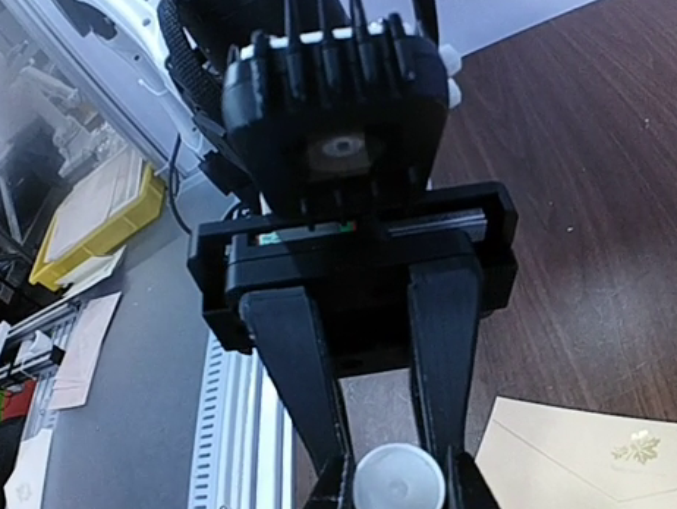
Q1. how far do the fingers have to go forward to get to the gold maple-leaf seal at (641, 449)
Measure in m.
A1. 0.128 metres

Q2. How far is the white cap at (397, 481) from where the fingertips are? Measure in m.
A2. 0.013 metres

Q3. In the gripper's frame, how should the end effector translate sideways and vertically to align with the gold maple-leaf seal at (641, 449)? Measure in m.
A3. right: 0.166 metres, then down: 0.170 metres

